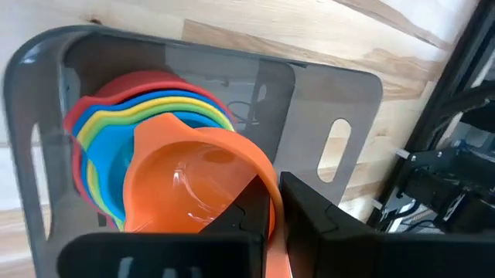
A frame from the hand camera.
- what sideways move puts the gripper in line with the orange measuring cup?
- Left: 3.5cm
